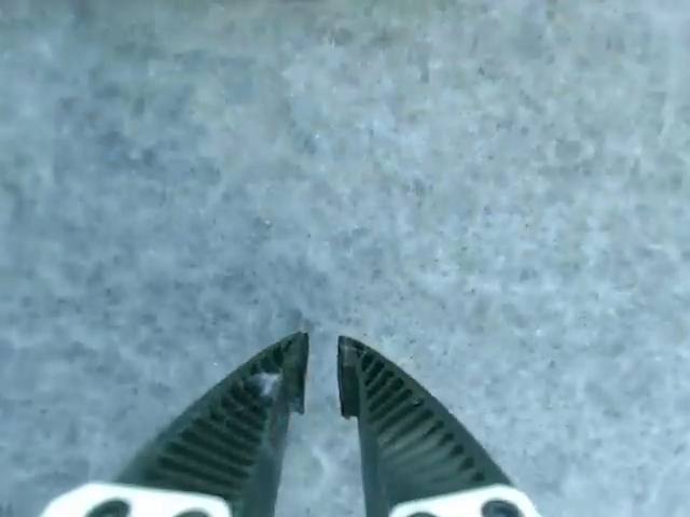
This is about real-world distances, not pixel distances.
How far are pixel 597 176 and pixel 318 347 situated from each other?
3.86 inches

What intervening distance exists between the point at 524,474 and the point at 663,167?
0.333 ft

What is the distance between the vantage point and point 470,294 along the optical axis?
0.458ft

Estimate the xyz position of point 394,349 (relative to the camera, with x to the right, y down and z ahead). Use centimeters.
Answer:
(1.0, 2.5, 13.6)

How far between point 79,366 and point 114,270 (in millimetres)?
26

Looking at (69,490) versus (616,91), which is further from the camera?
(616,91)

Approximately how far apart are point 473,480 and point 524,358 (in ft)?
0.212

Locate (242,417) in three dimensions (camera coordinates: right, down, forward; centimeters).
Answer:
(-2.3, 3.1, 9.5)

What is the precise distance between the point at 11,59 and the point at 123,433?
10.8 cm

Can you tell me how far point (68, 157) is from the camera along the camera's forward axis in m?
0.133

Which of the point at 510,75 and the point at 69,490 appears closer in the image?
the point at 69,490

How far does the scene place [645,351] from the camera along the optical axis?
0.143 m

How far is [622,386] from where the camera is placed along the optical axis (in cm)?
14.1

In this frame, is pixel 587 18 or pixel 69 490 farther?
pixel 587 18

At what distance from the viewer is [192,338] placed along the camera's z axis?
0.130 m

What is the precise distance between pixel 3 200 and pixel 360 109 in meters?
0.101

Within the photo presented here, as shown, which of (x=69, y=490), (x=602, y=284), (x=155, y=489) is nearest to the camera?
(x=155, y=489)

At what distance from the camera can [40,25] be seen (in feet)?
0.451

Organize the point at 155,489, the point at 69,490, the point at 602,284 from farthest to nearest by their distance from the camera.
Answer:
1. the point at 602,284
2. the point at 69,490
3. the point at 155,489

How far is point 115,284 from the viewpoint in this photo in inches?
5.13

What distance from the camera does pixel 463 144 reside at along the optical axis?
0.144 metres

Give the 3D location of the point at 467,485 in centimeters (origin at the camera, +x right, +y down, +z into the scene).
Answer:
(1.8, 3.7, 8.1)

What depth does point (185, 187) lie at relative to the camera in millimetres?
135
